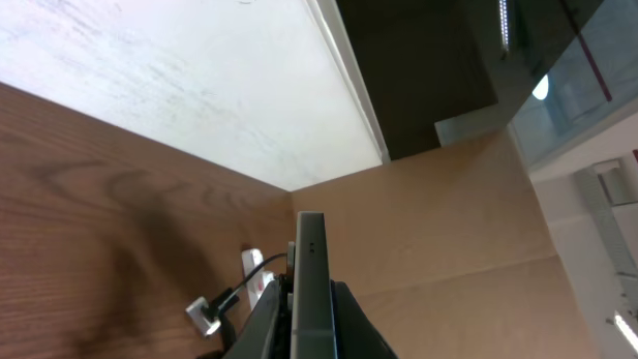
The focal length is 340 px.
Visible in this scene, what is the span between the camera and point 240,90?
51.7 centimetres

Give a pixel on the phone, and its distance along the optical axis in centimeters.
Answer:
(310,289), 8.0 centimeters

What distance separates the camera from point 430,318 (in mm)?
1038

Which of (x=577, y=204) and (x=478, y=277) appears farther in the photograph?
(x=577, y=204)

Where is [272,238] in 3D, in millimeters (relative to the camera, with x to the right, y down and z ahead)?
(-138, 175, 998)

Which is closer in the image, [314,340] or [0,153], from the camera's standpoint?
[314,340]

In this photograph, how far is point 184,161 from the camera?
2.230 feet

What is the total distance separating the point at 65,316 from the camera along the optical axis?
1.232 feet

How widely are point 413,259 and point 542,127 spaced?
2.716 metres

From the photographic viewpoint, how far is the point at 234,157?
2.576ft

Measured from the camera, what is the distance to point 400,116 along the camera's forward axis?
1.034 m

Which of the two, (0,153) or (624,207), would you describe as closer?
(0,153)

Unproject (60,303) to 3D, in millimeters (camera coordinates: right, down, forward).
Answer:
(-292, 140, 374)

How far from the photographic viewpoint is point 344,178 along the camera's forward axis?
3.997ft

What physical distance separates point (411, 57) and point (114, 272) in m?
0.698

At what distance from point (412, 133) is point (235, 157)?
25.35 inches

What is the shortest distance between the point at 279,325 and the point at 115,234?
48.9 centimetres

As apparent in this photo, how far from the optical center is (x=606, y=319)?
3042 millimetres
